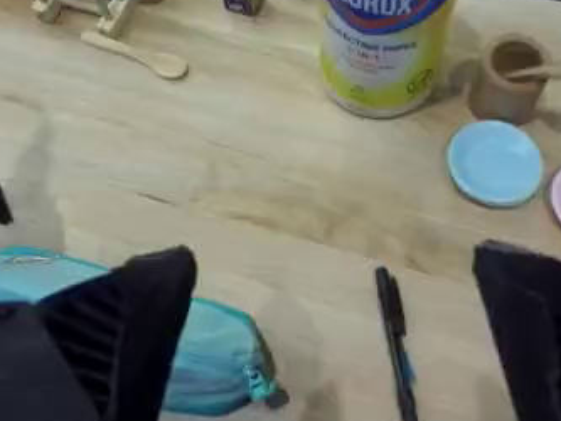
For this image, determine the depth of the round blue dish at pixel (494,155). (in millimeters) Reply in plain English.
Estimated at 521 mm.

Width of the round blue dish at pixel (494,155) please. (in millimeters) Reply in plain English.
My estimate is 77 mm.

